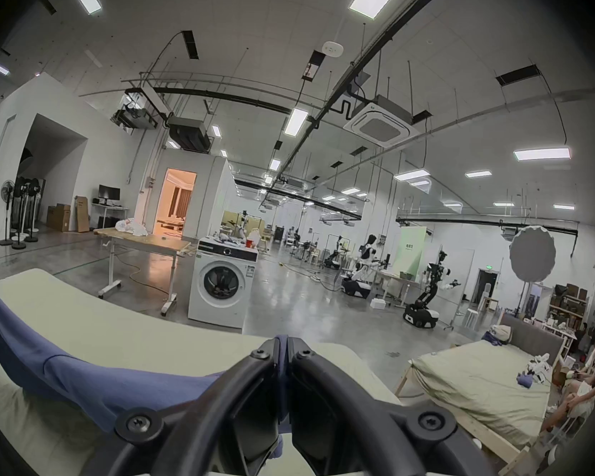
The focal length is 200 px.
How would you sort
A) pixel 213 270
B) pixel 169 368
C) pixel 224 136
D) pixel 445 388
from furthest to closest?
pixel 224 136, pixel 213 270, pixel 445 388, pixel 169 368

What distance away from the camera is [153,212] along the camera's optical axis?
18.937 feet

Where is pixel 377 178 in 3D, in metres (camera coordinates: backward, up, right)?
(-6.883, 2.191, 2.926)

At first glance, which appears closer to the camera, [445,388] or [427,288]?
[445,388]

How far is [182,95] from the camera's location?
4.844 metres

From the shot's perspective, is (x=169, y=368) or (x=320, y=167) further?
(x=320, y=167)

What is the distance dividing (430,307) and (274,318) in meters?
3.858

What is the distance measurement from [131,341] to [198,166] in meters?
6.784

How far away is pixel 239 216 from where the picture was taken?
774.6cm

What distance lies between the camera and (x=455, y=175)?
6.440m

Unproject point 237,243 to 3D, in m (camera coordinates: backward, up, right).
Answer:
(-2.005, -0.052, -0.610)

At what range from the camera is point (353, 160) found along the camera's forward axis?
28.838ft

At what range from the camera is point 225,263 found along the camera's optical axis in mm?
1834

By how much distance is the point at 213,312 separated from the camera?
1.826 metres

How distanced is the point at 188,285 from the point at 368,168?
25.551ft

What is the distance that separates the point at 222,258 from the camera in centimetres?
182.2

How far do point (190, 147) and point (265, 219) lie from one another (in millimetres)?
4052

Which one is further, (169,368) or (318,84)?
(318,84)

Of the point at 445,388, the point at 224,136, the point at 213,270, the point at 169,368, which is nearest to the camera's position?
the point at 169,368

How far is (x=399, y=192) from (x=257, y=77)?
6231 millimetres

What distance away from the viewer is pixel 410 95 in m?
3.855

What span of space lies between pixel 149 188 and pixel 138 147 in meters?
1.480

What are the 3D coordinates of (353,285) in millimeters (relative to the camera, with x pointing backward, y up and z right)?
(-4611, -1107, 1337)
